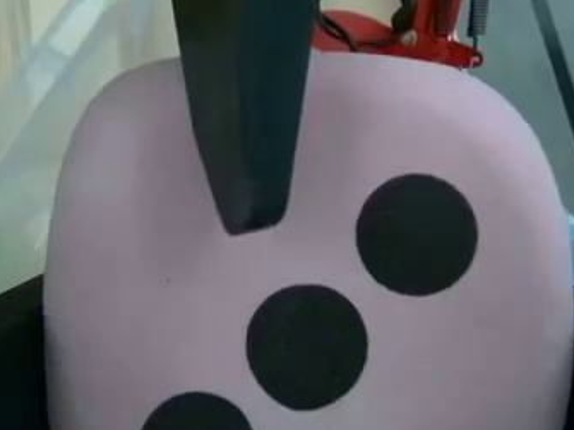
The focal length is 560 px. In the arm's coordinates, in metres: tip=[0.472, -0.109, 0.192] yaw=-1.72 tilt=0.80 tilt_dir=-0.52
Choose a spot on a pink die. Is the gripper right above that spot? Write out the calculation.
Pink die: at (321, 355)
Going straight down, the gripper lands at: (294, 282)
Error right in the image: about -0.012 m, after correcting for the viewing angle (in raw pixels, the point is right of the landing spot)
Error up in the image: about -0.016 m
Image right, in the arm's axes = (cos(yaw), sin(yaw)) = (cos(-1.72), sin(-1.72)) = (-0.149, -0.989)
Image up, in the arm's axes = (-sin(yaw), cos(yaw)) = (0.989, -0.149)
Move = error right * image right + error up * image up = -0.012 * (-0.149, -0.989) + (-0.016) * (0.989, -0.149) = (-0.014, 0.014) m
Target = tip + move = (0.472, -0.109) + (-0.014, 0.014) = (0.458, -0.095) m
Length of the move = sqrt((-0.014)^2 + 0.014^2) = 0.01980 m
Lined up (within 0.02 m)? 0.01980 < 0.02, so yes
